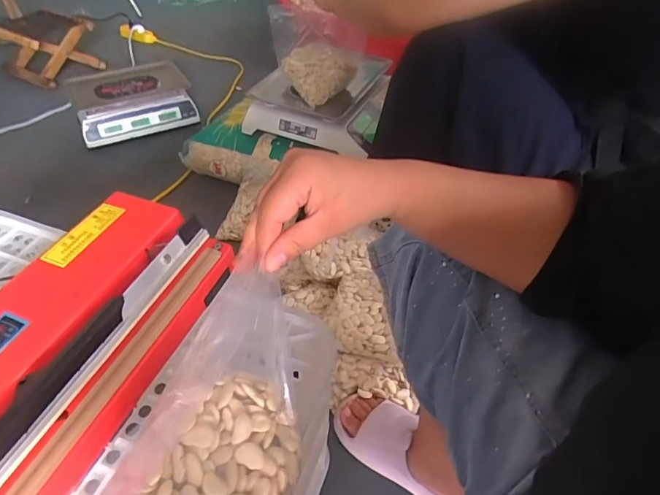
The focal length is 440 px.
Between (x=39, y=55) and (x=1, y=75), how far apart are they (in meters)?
0.23

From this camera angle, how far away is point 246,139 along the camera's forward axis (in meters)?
1.09

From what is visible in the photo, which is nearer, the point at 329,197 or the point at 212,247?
the point at 329,197

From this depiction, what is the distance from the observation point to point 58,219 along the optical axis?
3.870 feet

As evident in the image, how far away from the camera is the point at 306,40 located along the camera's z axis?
3.341 ft

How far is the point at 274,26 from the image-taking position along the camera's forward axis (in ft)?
3.31

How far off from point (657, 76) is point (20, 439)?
0.81 m

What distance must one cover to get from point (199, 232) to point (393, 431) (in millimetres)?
420

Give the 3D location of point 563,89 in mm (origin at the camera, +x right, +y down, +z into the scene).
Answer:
(333, -226, 640)

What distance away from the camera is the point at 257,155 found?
1.11 metres

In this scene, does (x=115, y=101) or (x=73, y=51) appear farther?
(x=73, y=51)

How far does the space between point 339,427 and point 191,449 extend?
1.404 ft

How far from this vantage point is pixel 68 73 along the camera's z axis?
69.81 inches

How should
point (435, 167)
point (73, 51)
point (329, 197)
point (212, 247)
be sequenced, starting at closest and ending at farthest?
point (329, 197) < point (435, 167) < point (212, 247) < point (73, 51)

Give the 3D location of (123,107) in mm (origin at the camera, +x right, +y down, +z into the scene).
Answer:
(-642, -433, 1326)

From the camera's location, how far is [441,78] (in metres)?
0.67

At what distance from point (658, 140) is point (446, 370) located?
1.681ft

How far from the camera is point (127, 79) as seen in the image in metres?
1.44

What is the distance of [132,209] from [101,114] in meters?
1.03

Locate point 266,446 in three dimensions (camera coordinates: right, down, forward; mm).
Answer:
(-47, 147, 322)

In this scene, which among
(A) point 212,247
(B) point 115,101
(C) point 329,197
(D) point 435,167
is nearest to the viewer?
(C) point 329,197

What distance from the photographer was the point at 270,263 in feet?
0.97

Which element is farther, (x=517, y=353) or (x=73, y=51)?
(x=73, y=51)
